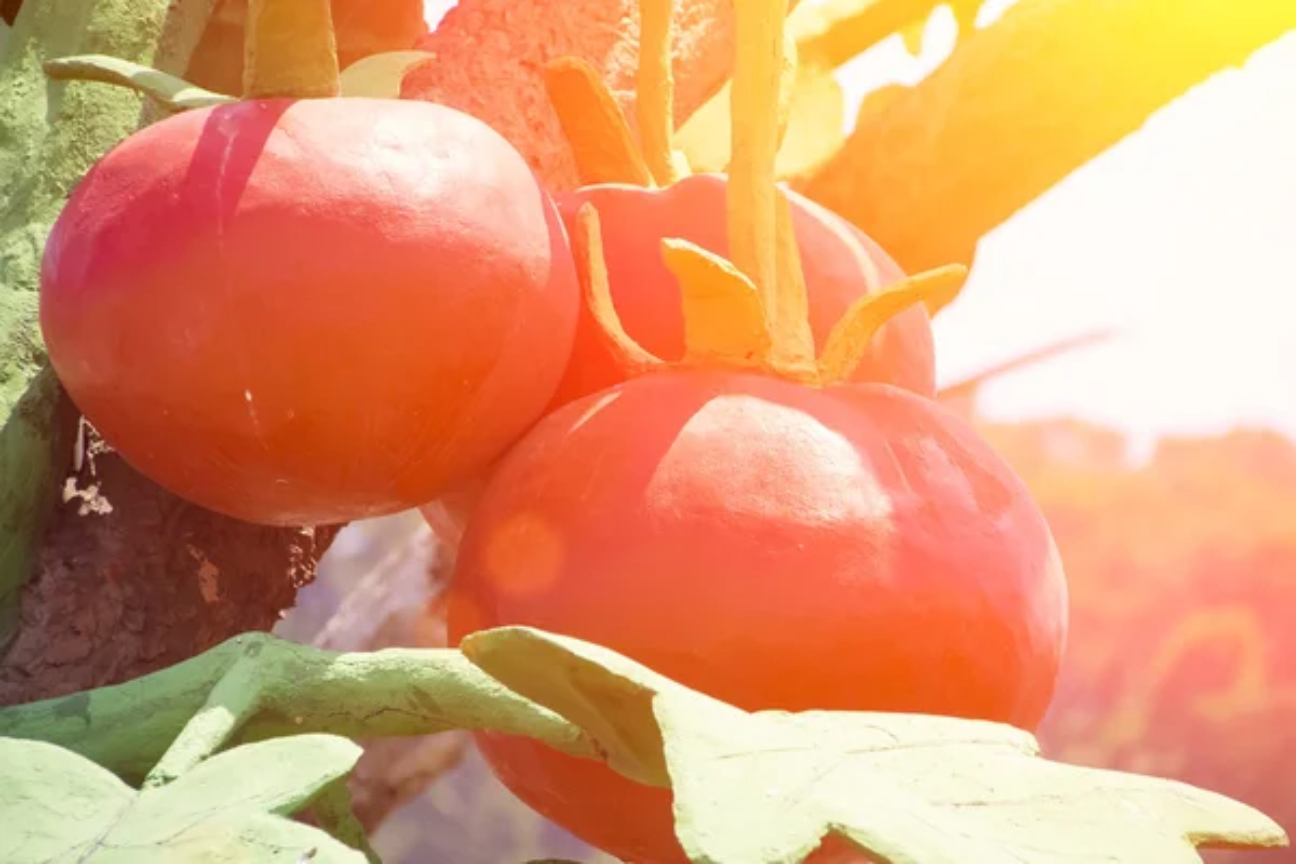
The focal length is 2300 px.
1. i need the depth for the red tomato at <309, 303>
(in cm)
Somewhere near 188.8 cm.
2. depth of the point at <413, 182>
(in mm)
Somewhere near 1926 mm.
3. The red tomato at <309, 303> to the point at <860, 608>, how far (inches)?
Close to 20.2 in.
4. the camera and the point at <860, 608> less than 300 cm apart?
yes
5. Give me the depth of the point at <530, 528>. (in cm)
The point at <530, 528> sits about 192.9 cm away.
